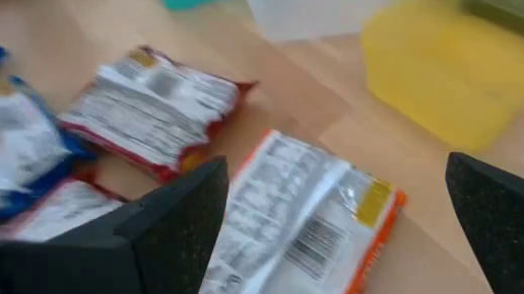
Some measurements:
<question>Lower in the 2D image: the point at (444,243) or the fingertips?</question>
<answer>The point at (444,243).</answer>
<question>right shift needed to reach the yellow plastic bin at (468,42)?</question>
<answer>yes</answer>
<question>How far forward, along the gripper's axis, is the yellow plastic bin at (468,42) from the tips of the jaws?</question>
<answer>Approximately 23.9 cm.</answer>
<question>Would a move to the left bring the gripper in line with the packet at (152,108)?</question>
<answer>yes</answer>
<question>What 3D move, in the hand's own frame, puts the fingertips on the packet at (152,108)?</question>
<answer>Left 13.6 cm; down 2.9 cm; forward 15.3 cm.</answer>
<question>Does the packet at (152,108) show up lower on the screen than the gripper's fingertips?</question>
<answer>No.</answer>
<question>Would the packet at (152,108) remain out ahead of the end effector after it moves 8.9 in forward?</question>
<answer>no</answer>
